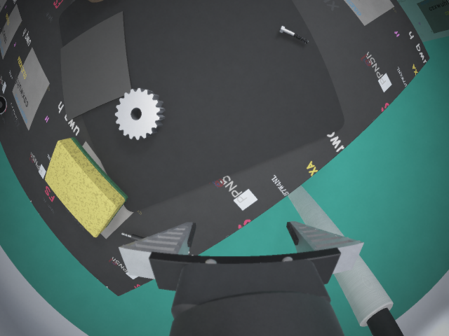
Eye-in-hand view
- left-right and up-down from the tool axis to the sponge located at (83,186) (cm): 15.2 left, 1.2 up
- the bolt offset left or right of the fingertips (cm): 4.7 right
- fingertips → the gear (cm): 12.9
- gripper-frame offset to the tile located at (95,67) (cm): 14.4 left, 13.0 up, 5.7 forward
